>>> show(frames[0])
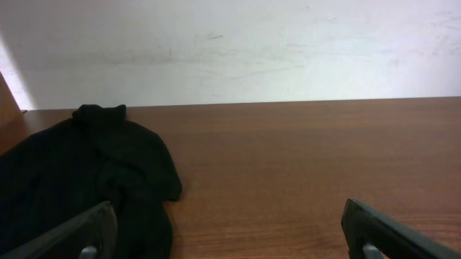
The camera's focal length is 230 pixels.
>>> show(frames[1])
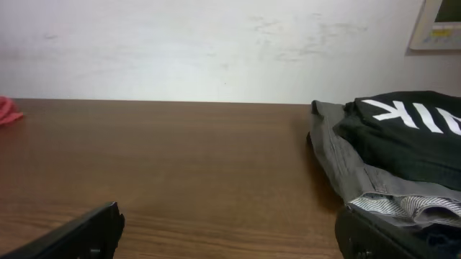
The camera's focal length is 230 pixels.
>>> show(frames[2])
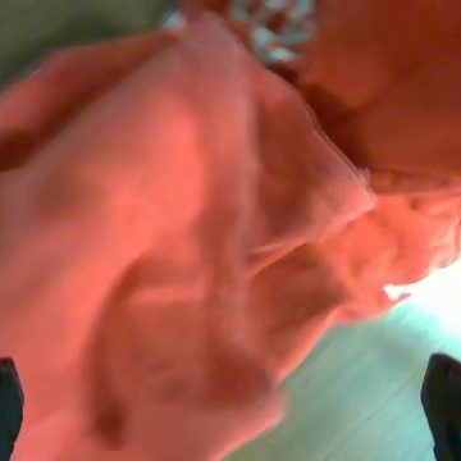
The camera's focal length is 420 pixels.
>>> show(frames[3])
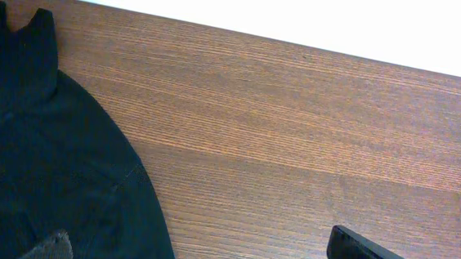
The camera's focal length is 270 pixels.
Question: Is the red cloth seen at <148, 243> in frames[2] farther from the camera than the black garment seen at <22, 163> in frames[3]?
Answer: no

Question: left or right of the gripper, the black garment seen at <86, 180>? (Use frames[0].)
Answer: left

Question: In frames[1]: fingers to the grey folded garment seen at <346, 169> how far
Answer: approx. 9.8 inches

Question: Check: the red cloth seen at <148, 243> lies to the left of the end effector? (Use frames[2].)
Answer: yes

